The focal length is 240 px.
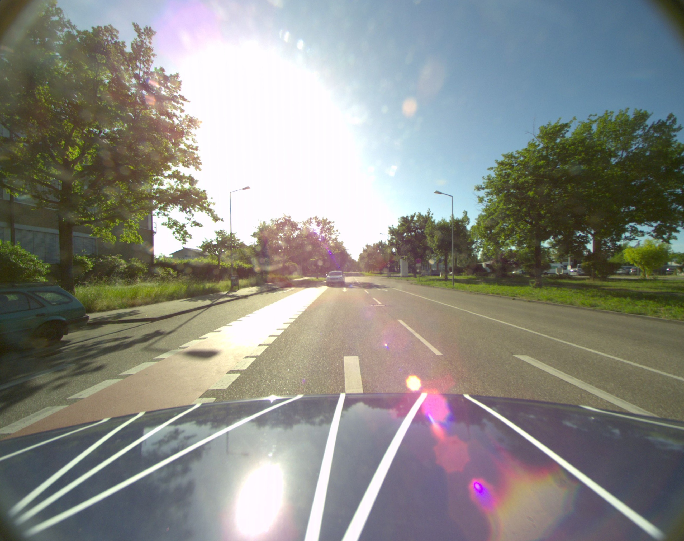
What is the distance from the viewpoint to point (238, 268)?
33.0 metres

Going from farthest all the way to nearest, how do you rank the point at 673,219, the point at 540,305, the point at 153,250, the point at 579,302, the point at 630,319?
the point at 153,250, the point at 673,219, the point at 540,305, the point at 579,302, the point at 630,319

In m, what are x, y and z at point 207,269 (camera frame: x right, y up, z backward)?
(-14.05, 0.41, -24.85)

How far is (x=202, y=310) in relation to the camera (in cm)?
1112

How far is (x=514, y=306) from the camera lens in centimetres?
1159

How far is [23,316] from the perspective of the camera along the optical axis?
5.38 metres

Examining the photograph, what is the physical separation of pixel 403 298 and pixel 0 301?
14.1m

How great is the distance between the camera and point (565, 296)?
11999 mm

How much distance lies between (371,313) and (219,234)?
62.5ft

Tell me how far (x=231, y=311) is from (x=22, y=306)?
19.0 ft

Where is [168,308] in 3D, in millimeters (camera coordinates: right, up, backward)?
(-8115, -1654, -11126)

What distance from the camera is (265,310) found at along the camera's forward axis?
10845mm

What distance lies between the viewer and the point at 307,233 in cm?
3722

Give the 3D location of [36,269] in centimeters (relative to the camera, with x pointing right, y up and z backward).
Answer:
(-1428, 16, -1118)

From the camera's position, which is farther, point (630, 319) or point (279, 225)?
point (279, 225)

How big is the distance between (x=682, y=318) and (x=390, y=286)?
18254 mm

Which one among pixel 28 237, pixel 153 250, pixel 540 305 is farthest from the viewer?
pixel 153 250

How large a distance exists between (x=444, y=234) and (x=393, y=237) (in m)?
16.8

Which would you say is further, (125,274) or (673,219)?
(125,274)

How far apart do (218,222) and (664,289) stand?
92.3 feet

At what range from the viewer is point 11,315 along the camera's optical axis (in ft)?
17.6

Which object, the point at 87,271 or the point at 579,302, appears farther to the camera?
the point at 87,271

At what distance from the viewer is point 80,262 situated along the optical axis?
14.7 meters
